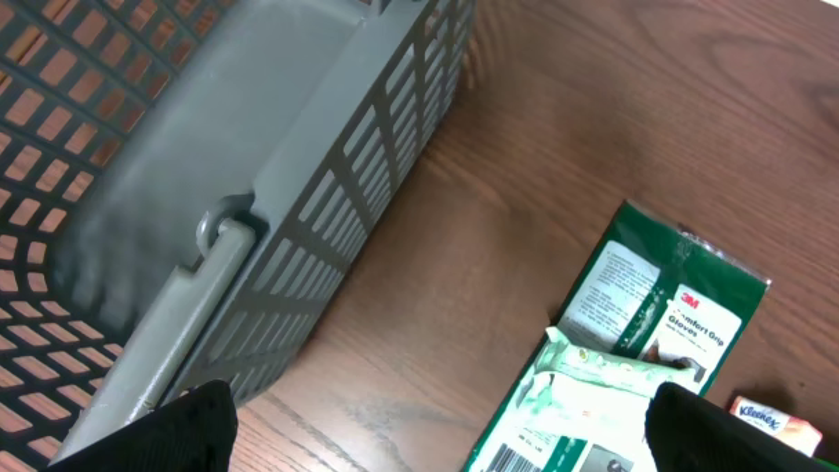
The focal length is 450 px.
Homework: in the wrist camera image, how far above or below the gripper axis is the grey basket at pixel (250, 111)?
Up 5 millimetres.

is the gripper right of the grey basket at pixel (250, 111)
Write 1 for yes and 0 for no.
1

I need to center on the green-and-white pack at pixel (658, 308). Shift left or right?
Right.

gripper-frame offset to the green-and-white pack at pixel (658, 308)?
Right 188 millimetres; down 140 millimetres; forward 248 millimetres.

